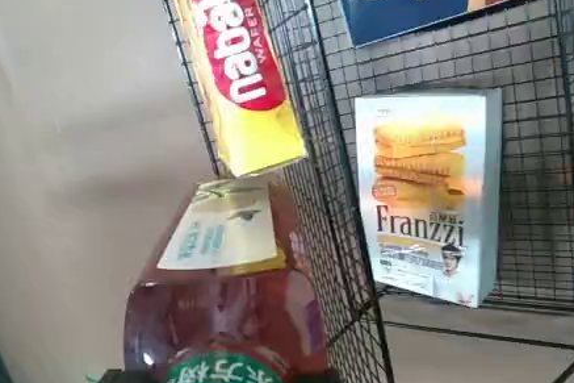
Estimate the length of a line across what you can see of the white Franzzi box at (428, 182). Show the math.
Physical size ≈ 15.7 cm
Edges: (428, 91), (428, 294)
Size in pixels = 294 − 91 = 203 px
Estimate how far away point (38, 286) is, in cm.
111.7
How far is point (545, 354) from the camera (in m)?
0.414
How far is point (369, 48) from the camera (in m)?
0.403
